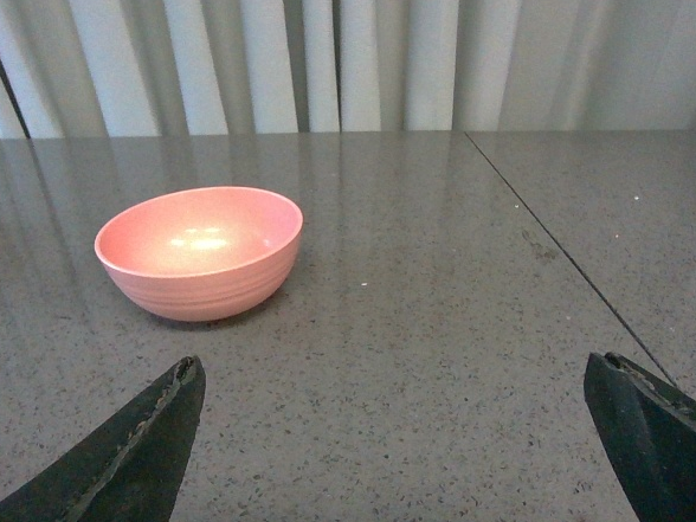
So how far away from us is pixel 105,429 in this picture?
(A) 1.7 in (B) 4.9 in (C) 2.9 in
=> (C) 2.9 in
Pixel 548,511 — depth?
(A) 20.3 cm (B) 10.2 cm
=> (A) 20.3 cm
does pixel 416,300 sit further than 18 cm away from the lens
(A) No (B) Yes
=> (B) Yes
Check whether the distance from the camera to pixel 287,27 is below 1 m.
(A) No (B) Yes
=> (B) Yes
